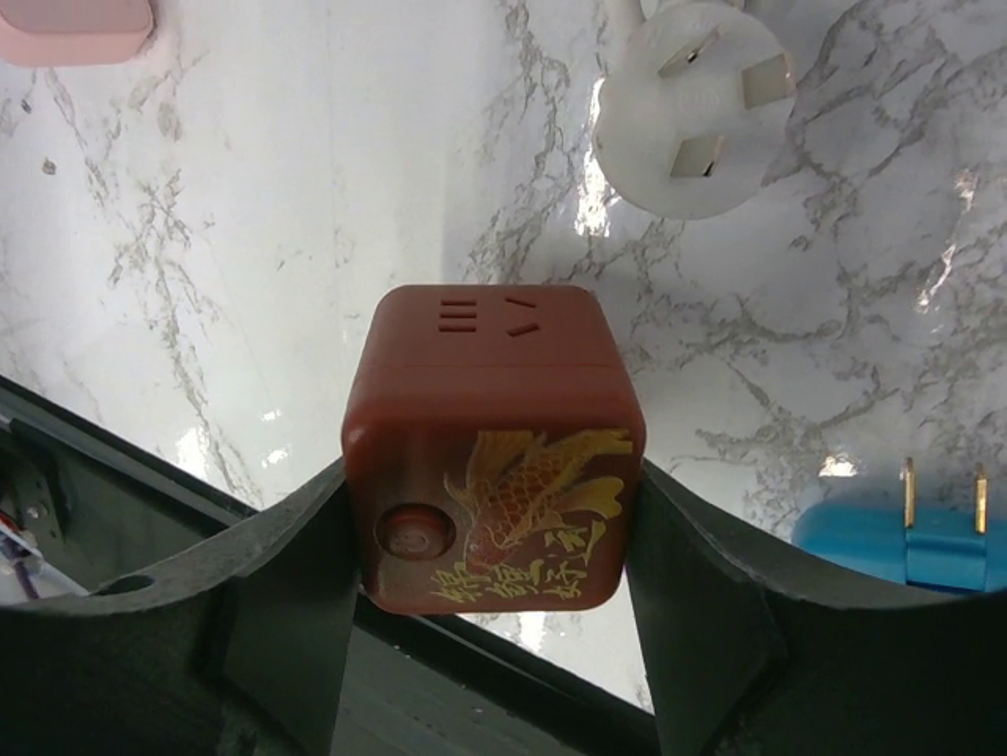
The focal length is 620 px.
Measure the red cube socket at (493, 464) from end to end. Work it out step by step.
Real size ≈ 7.0 cm
Opposite edges: (493, 285), (493, 611)
Size in the image = 611 - 285 = 326 px
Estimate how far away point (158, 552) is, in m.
0.352
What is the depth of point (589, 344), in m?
0.121
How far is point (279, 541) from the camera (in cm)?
9.1
